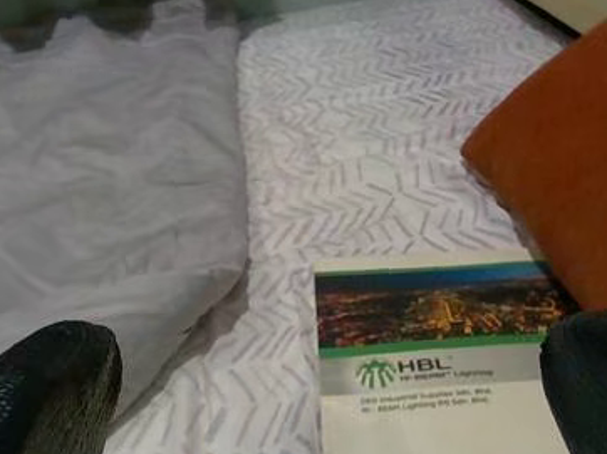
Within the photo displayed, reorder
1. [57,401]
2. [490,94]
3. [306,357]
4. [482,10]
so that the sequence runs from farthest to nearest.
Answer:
[482,10] > [490,94] > [306,357] > [57,401]

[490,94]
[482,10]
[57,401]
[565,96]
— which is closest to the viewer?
[57,401]

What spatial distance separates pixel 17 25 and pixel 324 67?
49.7 cm

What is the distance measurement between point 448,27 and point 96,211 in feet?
1.90

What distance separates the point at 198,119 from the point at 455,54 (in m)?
0.35

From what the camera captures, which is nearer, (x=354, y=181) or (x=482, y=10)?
(x=354, y=181)

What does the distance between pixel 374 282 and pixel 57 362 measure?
47.4 cm

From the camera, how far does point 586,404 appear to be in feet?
0.29

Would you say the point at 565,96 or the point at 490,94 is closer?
the point at 565,96

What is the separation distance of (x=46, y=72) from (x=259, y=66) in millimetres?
290

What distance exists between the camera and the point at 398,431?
1.395ft

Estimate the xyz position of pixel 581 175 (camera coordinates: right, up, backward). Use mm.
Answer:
(205, 38, -509)

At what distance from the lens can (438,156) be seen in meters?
0.70

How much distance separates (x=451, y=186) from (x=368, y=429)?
299 millimetres

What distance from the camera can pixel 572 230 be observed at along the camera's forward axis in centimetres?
49.1

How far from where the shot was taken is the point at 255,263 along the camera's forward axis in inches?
23.16

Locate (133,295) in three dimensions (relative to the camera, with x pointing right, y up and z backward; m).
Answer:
(-0.122, -0.049, -0.478)

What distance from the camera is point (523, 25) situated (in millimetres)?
948

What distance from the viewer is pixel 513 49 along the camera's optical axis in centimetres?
89.4

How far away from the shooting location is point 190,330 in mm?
496

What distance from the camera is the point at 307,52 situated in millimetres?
964

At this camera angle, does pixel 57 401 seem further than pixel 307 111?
No

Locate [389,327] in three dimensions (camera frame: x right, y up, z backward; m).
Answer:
(0.064, -0.075, -0.501)
